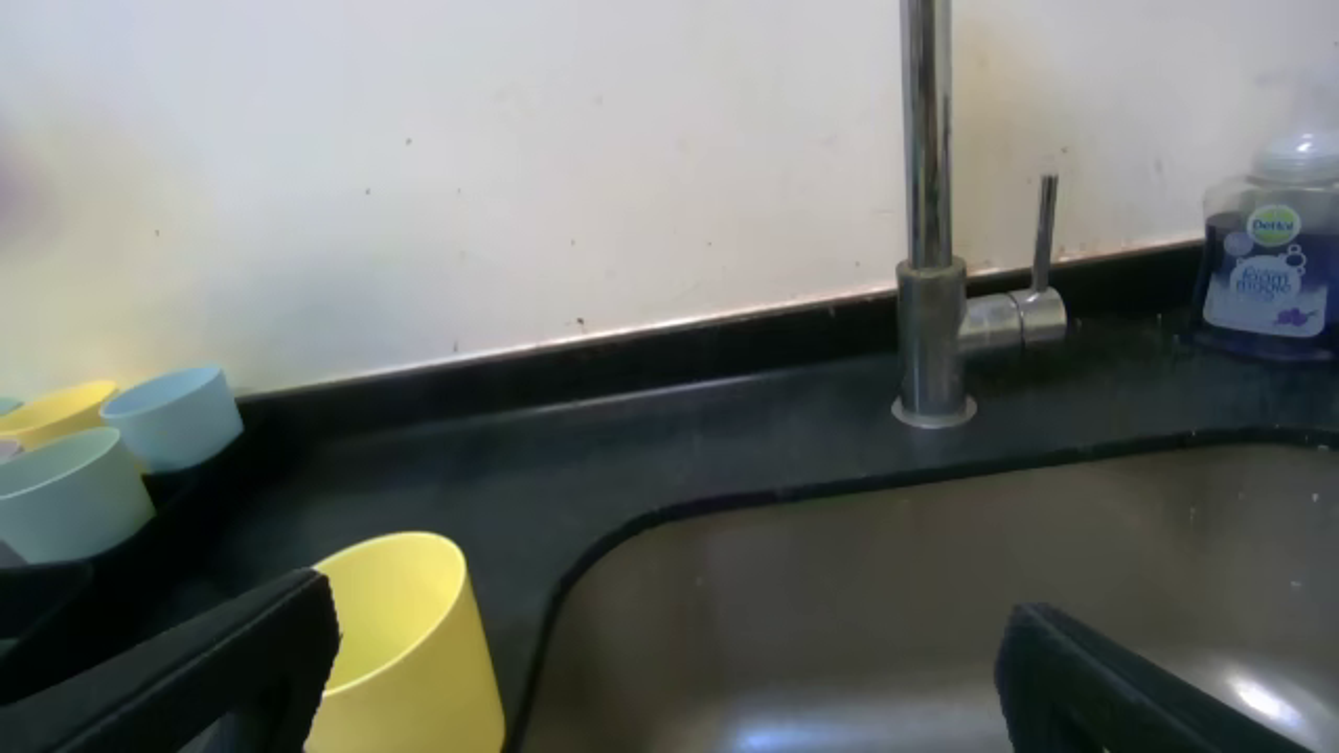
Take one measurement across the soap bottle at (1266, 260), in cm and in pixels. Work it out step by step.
True size ≈ 13.2 cm
Opposite edges: (1266, 145), (1266, 358)
Apparent size = 358 - 145 = 213 px
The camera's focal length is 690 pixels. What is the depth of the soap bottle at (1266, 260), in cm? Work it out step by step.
Distance from the camera = focal length × true size / apparent size = 690 × 13.2 / 213 = 42.8 cm
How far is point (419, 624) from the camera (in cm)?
27.5
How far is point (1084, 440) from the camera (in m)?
0.379
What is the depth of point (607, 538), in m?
0.376
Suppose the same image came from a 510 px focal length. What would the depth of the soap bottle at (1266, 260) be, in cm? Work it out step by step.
Distance from the camera = focal length × true size / apparent size = 510 × 13.2 / 213 = 31.6 cm
